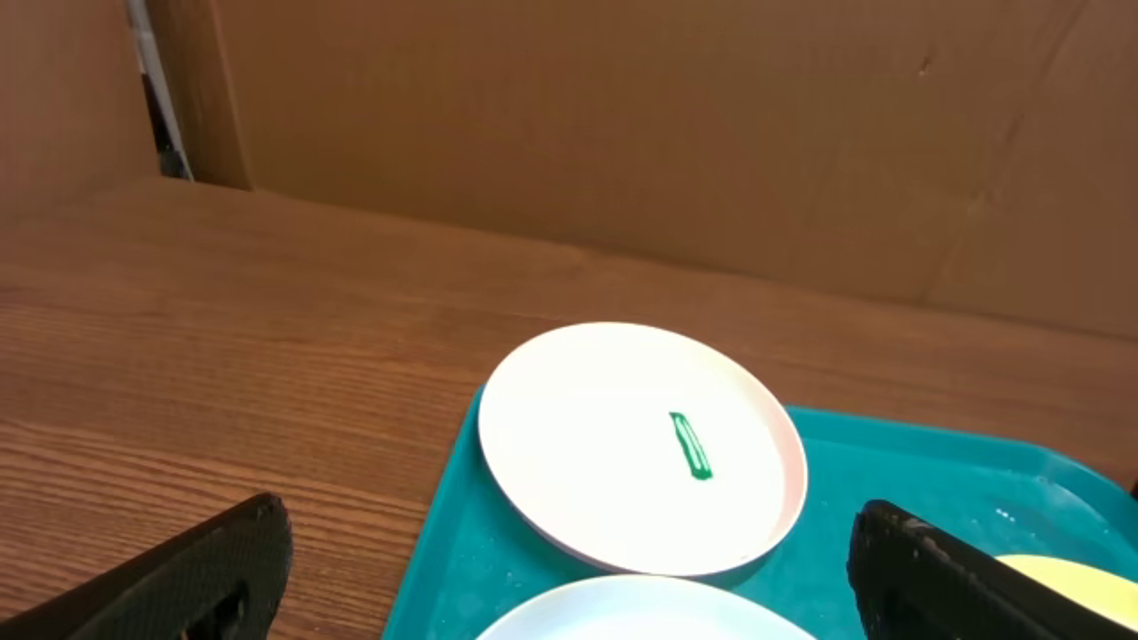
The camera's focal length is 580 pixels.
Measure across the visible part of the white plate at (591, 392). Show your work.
Real span ≈ 18.3 cm
Edge pixels: (479, 428), (803, 469)
Span in pixels = √((803 - 479)² + (469 - 428)²) = 327 px
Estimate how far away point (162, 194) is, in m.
0.597
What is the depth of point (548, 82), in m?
0.555
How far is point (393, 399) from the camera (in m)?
0.368
